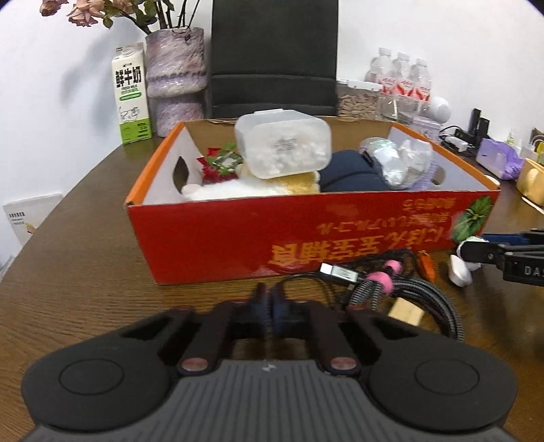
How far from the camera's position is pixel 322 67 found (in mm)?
437

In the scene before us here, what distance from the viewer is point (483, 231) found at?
0.790 ft

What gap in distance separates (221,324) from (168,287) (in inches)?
4.61

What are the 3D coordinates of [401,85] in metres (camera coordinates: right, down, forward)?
(0.338, -0.363, 0.514)

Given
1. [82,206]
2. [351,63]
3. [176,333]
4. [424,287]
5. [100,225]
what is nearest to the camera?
[176,333]

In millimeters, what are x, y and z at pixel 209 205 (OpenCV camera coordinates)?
(-34, -12, 140)

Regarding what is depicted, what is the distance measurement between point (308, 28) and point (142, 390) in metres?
0.562

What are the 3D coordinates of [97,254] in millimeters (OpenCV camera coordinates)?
(-168, 26, 206)

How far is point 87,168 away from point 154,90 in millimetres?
385

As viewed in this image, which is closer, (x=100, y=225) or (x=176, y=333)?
(x=176, y=333)

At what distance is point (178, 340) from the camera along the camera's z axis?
0.247 feet

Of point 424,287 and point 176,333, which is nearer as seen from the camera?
point 176,333

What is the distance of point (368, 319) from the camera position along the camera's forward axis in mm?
83

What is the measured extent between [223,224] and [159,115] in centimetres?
46.2

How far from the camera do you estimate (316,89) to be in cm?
46.5

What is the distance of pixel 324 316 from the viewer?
0.089 meters

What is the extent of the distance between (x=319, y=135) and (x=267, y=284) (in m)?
0.119

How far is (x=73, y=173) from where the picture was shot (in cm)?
61.7

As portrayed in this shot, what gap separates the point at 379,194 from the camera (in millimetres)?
153

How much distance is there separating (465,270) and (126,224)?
1.114ft

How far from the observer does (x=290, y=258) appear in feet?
0.583

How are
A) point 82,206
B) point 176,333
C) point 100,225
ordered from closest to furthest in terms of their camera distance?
point 176,333 < point 100,225 < point 82,206

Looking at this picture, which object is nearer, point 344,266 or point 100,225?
point 344,266
